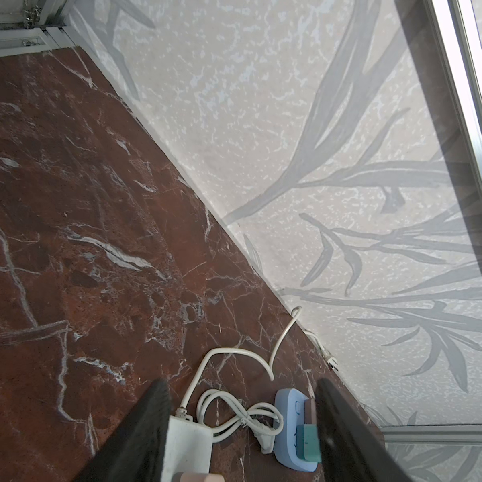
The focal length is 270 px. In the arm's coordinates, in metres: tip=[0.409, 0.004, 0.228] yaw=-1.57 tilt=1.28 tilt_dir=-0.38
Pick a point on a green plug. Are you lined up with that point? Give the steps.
Green plug: at (307, 440)
Spot straight below the gripper: (11, 428)
Error right in the picture ≈ 0.362 m
Error up in the picture ≈ -0.003 m
Picture right, in the arm's axes = (cos(yaw), sin(yaw)) = (cos(-1.57), sin(-1.57)) = (0.001, -1.000)
Picture up, in the arm's axes = (-sin(yaw), cos(yaw)) = (1.000, 0.001)
Move = error right × picture right + error up × picture up = 0.362 × (0.001, -1.000) + (-0.003) × (1.000, 0.001) = (-0.003, -0.362) m
Goal = tip + move = (0.409, 0.004) + (-0.003, -0.362) = (0.406, -0.358) m
Distance to move = √((-0.003)² + (-0.362)²) = 0.362 m
Lined up (within 0.02 m)? 0.362 ≥ 0.02, so no
